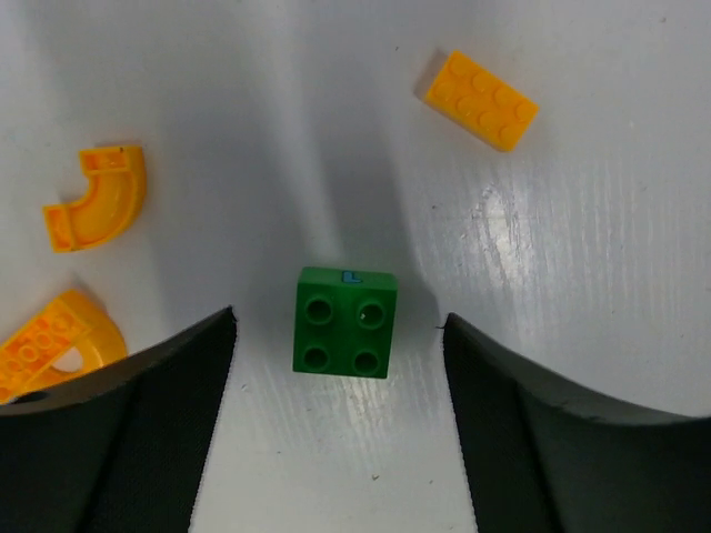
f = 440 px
Operator: If only the right half of the picture were kept, would the curved orange lego at (97, 200) be cropped out?
Robot: yes
Operator: Sweeping a vertical line from the image's left edge toward its right, would it reach the rounded orange lego at (50, 342) before the green lego at (346, 324)?
Robot: yes
Operator: Quick one: tapping the orange brick at (480, 100) to move it farther from the rounded orange lego at (50, 342). left or right side, as seen in the image?
Robot: left
Operator: If a level laser beam moves upward across the image from its bottom, which of the rounded orange lego at (50, 342) or the orange brick at (480, 100) does it cross first?
Robot: the rounded orange lego
Operator: Wiping the photo from its left edge toward its right edge, which gets reached sooner, the orange brick at (480, 100) or the curved orange lego at (97, 200)?
Robot: the curved orange lego
